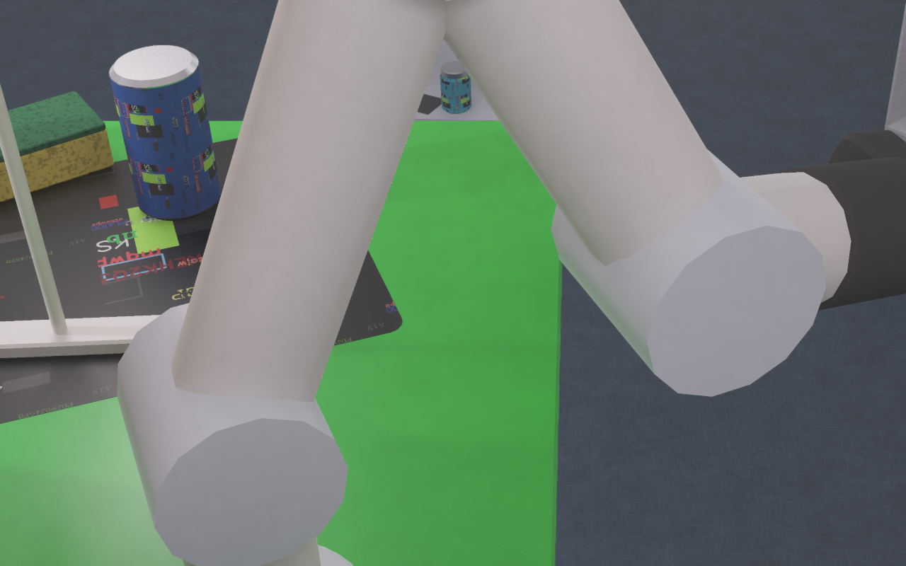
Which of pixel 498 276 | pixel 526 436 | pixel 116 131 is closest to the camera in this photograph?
pixel 526 436

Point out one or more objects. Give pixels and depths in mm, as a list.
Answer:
- can [166, 131]: 968 mm

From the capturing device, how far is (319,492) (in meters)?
0.558

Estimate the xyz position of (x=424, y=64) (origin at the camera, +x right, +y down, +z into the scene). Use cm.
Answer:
(-1.1, -8.1, 48.6)

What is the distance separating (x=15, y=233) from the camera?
101.3 centimetres

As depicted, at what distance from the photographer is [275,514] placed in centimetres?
55.5

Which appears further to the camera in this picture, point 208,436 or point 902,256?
point 902,256

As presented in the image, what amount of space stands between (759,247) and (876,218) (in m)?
0.099

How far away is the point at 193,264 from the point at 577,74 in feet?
1.782

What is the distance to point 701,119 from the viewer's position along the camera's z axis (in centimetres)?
286.8

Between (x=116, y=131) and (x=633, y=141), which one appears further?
(x=116, y=131)

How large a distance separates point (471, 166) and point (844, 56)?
226.0 centimetres

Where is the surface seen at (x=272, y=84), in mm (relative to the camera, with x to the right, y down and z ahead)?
(-67, -74, 486)

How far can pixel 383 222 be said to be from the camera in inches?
39.48

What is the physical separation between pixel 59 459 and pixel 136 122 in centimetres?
28.0

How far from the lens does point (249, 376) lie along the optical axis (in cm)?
53.0

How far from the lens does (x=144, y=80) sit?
0.946m

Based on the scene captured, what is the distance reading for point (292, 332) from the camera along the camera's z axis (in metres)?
0.522
